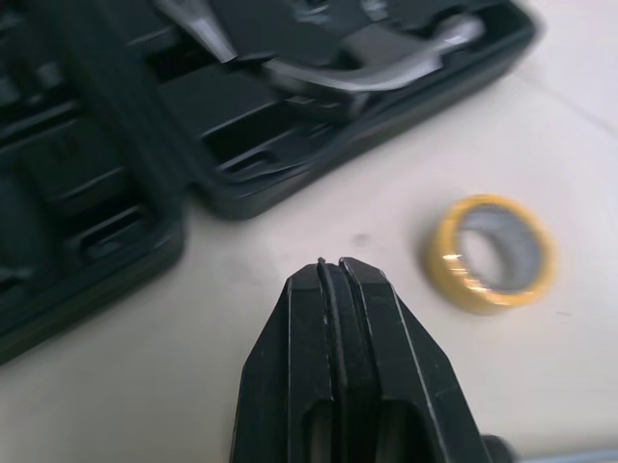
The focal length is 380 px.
### i wonder if the tape roll is wider than 1.2 in
Answer yes or no.
yes

### How far away from the viewer does the tape roll sit? [inches]
5.5

